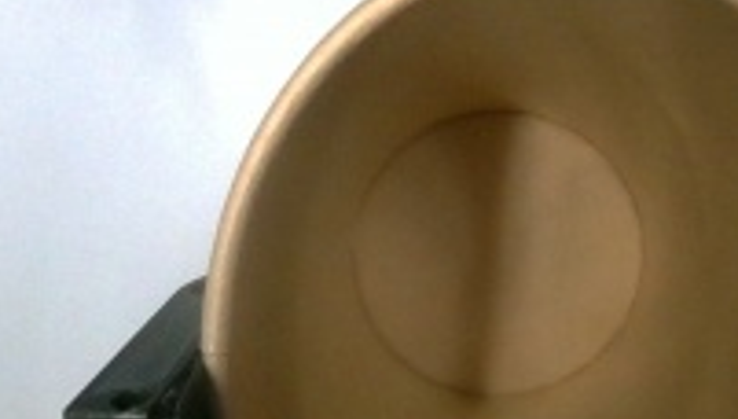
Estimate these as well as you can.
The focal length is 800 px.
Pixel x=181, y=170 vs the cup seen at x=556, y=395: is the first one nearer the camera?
No.

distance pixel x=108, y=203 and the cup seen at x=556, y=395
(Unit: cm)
Around 19.5cm.

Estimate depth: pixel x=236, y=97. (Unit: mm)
Around 274mm.

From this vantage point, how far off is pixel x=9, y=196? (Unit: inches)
Around 11.2in.

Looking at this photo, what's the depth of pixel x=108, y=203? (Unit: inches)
Around 11.1in.

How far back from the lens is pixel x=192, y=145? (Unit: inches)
Around 10.9in.

